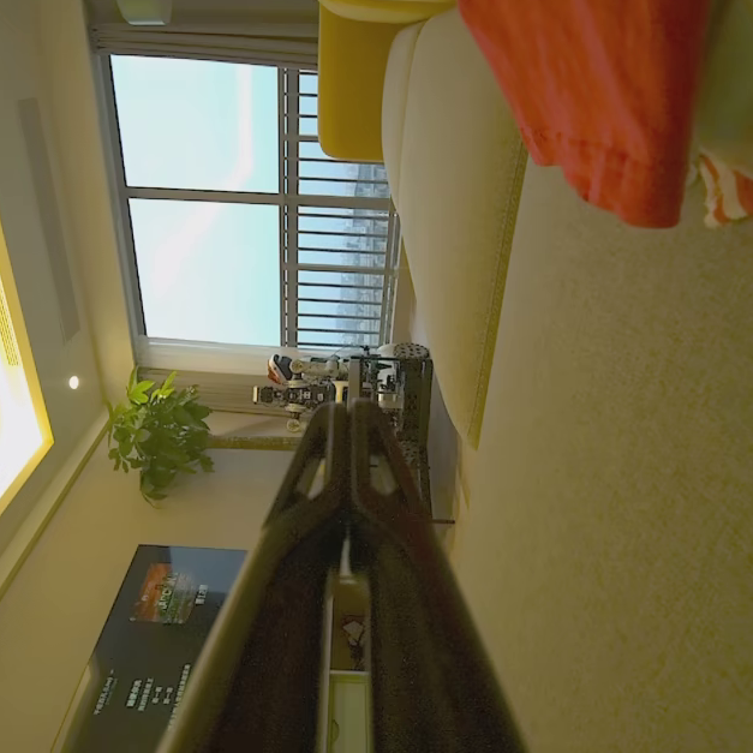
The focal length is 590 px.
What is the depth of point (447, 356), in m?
0.799
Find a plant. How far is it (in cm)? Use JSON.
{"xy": [161, 436], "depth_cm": 381.5}
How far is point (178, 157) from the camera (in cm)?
403.8
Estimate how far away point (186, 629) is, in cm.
283.7
